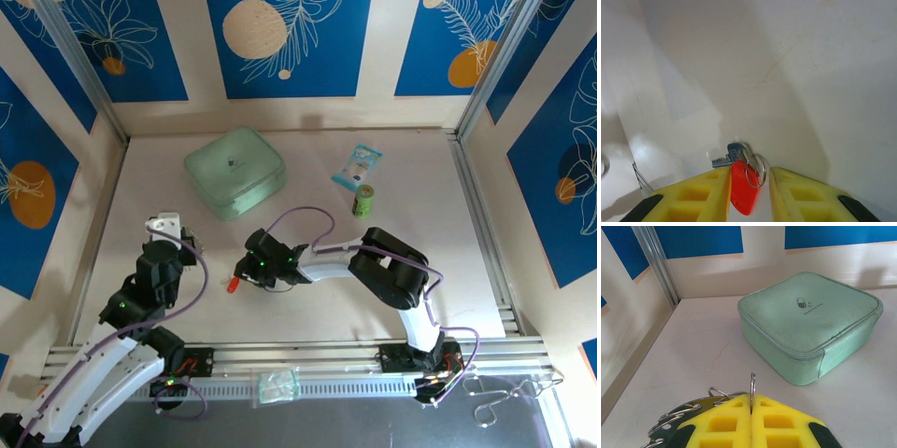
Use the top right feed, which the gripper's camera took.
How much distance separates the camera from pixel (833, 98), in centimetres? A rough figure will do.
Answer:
6
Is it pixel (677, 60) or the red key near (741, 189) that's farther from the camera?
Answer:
pixel (677, 60)
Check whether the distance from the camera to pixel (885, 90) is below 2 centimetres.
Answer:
No
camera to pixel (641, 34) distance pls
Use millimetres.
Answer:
168
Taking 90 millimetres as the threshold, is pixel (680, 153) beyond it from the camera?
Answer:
Yes
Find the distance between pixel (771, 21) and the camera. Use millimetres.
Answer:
70
